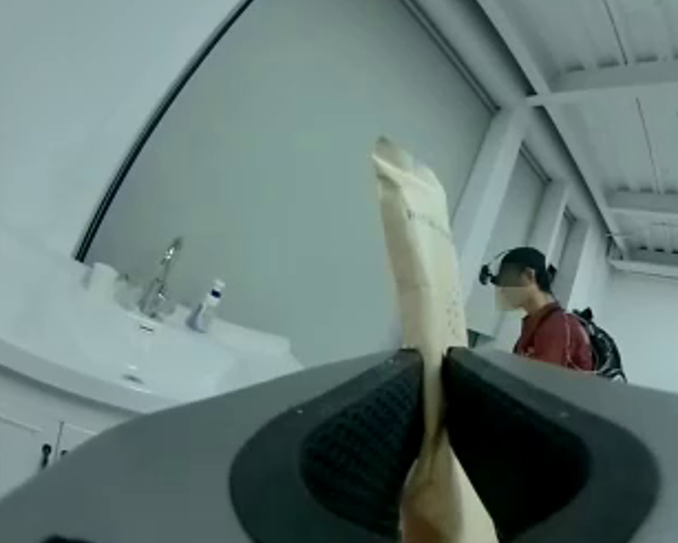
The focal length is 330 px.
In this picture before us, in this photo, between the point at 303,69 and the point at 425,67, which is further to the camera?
the point at 425,67

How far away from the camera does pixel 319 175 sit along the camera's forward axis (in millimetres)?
1368

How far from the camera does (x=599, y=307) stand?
3.042 metres

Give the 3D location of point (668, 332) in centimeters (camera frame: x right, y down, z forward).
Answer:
(333.9, 86.0, 248.3)

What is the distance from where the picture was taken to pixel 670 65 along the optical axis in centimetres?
94.0

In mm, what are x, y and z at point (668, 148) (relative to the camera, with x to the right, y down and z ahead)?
(2287, -773, 1497)

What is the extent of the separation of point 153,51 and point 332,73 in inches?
28.39

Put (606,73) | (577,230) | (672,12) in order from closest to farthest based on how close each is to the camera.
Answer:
1. (672,12)
2. (606,73)
3. (577,230)

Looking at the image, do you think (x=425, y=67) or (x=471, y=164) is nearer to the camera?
(x=425, y=67)

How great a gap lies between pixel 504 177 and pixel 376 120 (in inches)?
35.53

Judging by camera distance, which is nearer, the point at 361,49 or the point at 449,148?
the point at 361,49

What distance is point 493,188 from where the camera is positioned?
173.3 cm

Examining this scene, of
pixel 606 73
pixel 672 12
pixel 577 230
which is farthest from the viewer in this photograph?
pixel 577 230

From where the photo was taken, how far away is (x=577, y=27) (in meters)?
1.153

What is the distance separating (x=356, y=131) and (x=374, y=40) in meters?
0.460

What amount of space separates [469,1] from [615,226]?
263.1 centimetres

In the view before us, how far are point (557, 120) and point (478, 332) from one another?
155.4 centimetres

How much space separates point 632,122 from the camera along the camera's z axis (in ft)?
4.939

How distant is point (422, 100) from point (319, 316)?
3.913 feet

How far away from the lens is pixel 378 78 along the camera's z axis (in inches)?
54.39

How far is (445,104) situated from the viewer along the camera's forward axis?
5.267 feet

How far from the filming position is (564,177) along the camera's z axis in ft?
7.026

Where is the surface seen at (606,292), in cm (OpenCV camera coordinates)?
(301.9, 39.1, 310.2)
